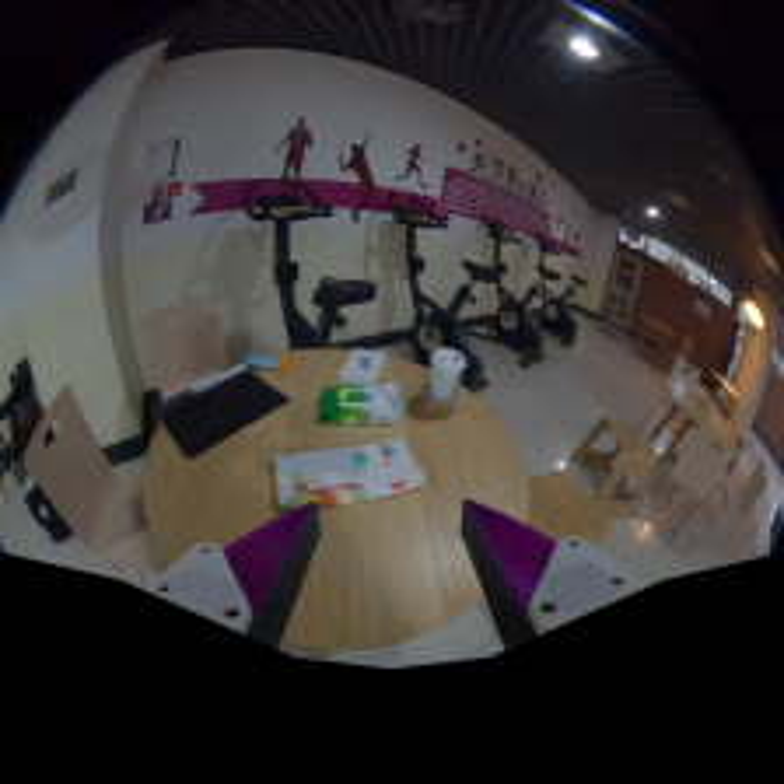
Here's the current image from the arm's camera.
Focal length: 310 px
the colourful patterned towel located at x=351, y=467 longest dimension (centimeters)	27.4
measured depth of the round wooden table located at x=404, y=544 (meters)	0.485
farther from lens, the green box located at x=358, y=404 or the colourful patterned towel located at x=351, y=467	green box
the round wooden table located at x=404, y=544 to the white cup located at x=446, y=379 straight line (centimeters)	42.7
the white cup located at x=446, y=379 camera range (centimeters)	77.2
